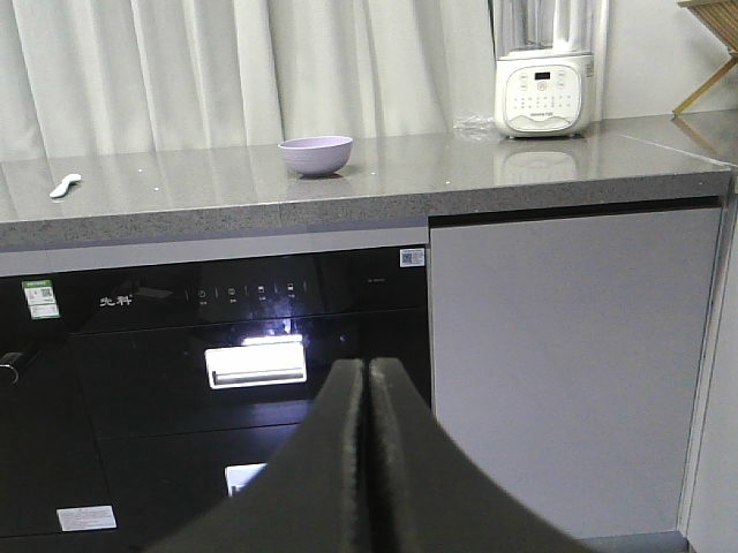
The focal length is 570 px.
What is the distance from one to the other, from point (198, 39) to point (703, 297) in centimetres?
119.1

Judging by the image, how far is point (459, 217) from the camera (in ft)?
2.917

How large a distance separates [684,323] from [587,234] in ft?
0.793

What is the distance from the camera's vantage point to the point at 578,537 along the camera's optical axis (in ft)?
3.700

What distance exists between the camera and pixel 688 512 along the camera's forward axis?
1070 mm

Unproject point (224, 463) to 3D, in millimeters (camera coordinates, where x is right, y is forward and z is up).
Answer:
(-255, 1034, -367)

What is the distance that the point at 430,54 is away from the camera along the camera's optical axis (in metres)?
1.407

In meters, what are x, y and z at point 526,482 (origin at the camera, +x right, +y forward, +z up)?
(0.296, 1.073, -0.415)

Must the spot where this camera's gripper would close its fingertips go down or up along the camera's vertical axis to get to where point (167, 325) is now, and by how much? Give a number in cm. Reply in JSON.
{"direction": "down", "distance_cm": 7.8}

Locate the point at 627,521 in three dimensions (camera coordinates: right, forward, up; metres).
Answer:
(0.503, 1.116, -0.507)

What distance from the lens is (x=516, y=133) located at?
1.229 metres

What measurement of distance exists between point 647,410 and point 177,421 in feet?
2.706

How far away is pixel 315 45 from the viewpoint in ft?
4.586

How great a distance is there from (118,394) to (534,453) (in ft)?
2.424

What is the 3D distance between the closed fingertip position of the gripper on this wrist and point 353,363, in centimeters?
1.3

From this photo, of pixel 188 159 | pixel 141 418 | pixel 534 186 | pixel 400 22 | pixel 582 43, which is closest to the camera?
pixel 534 186

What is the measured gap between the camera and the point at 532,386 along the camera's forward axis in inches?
39.31

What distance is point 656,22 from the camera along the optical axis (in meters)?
1.377

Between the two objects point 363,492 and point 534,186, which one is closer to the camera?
point 363,492

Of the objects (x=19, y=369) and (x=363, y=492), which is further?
(x=19, y=369)

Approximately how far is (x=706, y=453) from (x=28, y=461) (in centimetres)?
117.8

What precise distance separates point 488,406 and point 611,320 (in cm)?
25.4

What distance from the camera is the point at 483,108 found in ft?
4.775

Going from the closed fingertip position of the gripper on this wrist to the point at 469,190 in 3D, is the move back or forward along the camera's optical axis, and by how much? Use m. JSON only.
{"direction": "forward", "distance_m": 0.736}

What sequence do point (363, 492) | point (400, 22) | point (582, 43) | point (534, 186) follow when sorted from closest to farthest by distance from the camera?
1. point (363, 492)
2. point (534, 186)
3. point (582, 43)
4. point (400, 22)

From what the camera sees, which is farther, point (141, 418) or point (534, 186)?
point (141, 418)

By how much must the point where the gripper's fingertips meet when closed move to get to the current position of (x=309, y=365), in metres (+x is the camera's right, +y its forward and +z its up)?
(-0.097, 0.852, -0.151)
